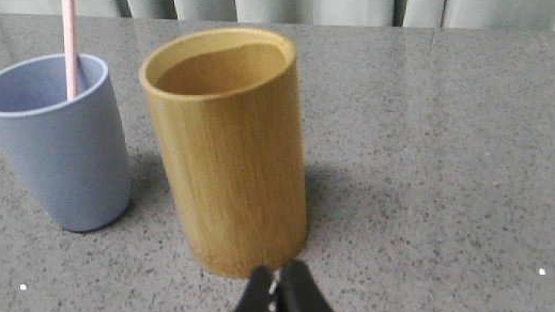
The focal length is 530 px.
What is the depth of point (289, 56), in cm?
26.9
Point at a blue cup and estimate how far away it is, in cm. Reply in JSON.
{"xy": [63, 145], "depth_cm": 30.6}
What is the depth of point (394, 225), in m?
0.34
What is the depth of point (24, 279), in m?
0.33
